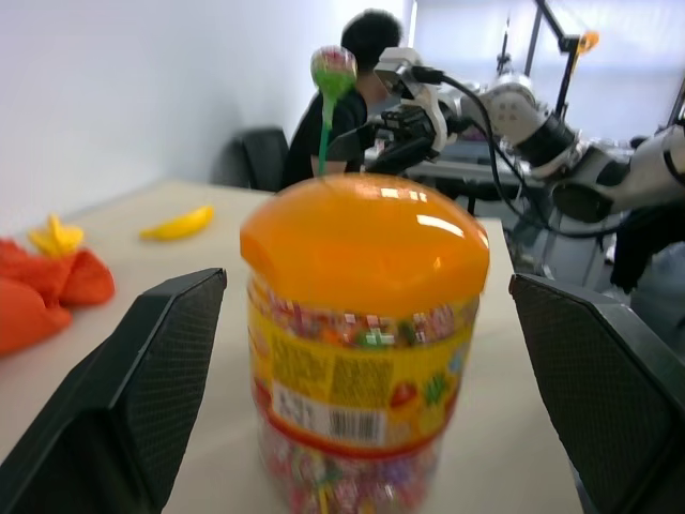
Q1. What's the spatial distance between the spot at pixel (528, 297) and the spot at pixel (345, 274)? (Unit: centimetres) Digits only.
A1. 7.5

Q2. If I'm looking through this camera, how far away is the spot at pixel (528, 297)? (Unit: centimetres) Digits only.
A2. 9.6

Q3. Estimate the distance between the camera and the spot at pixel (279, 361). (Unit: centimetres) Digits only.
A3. 18.7

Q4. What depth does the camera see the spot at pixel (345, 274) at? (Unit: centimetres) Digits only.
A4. 15.8

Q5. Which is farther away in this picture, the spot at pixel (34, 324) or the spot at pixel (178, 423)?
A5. spot at pixel (34, 324)

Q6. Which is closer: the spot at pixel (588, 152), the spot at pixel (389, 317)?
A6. spot at pixel (389, 317)

